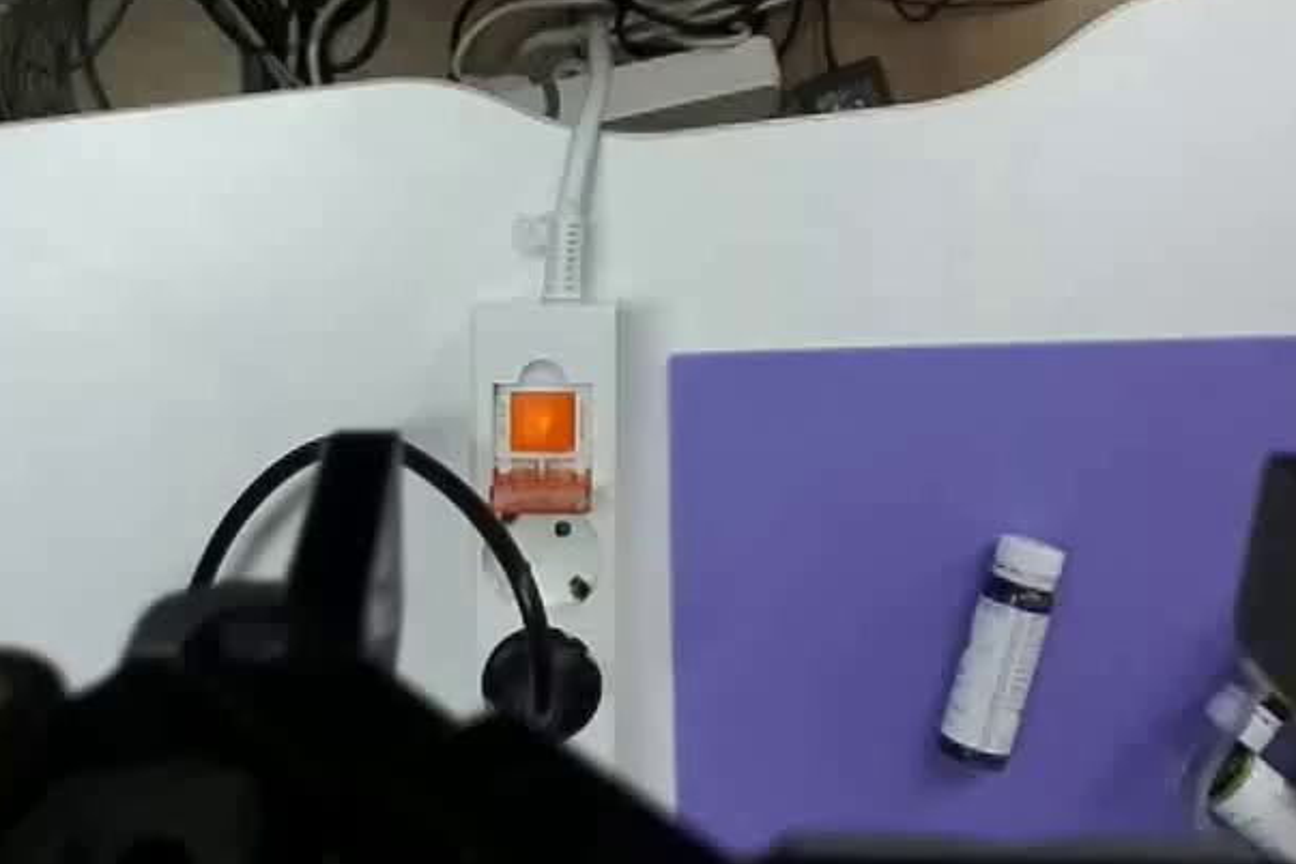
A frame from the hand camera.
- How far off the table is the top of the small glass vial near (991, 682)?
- Its top is 2.7 cm up.
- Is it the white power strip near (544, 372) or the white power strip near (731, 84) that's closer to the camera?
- Should be the white power strip near (544, 372).
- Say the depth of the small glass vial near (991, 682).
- 53.1 cm from the camera.
